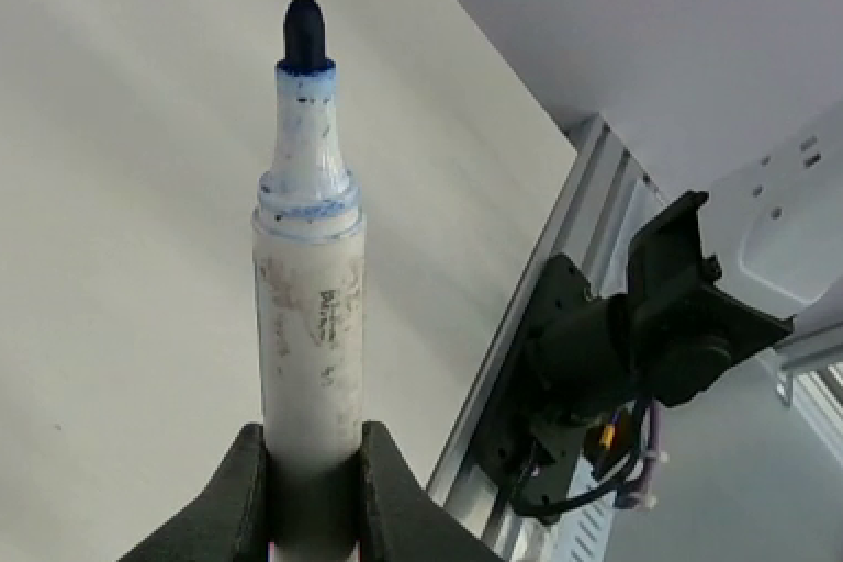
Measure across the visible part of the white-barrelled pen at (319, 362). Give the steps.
Physical size: about 1.4 cm
Endpoints: (260, 362), (361, 362)
Apparent size = 361 - 260 = 101 px
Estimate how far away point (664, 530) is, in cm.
57.2
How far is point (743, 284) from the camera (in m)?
0.407
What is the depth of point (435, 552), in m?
0.091
